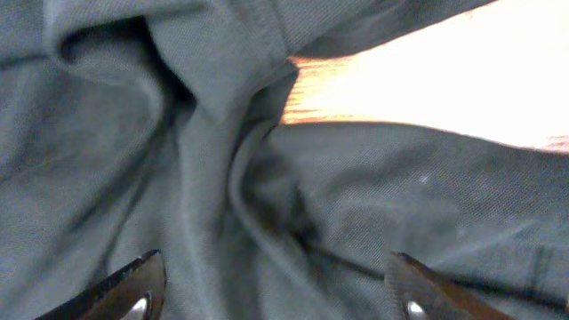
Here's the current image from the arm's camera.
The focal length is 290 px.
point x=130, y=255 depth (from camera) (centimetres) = 15
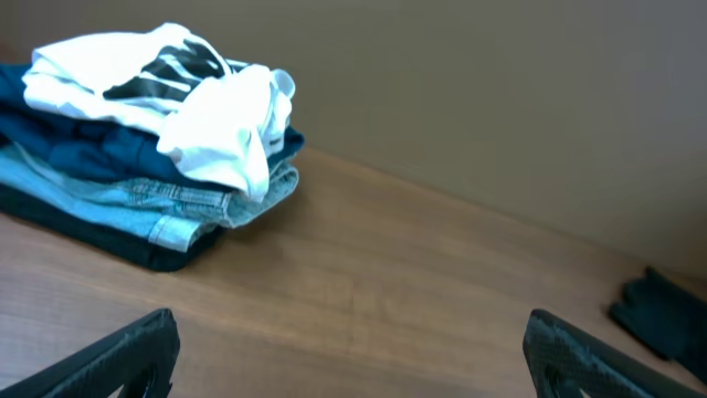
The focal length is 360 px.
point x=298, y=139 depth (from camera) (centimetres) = 44
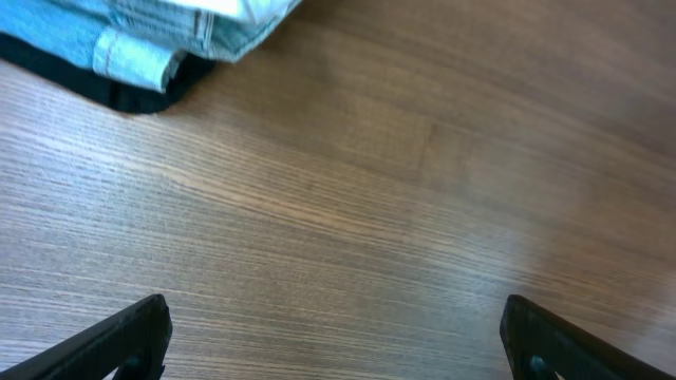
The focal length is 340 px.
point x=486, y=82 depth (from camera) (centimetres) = 28
